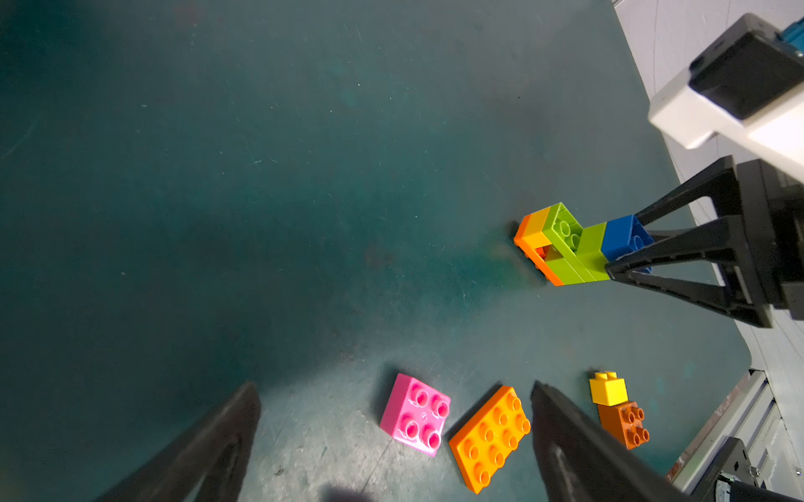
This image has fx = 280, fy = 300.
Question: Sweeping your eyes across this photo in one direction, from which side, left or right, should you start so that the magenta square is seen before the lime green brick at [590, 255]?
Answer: Left.

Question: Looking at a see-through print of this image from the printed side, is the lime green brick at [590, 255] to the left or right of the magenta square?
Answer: Right.

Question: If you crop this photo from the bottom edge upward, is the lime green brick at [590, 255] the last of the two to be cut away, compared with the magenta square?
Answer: Yes.

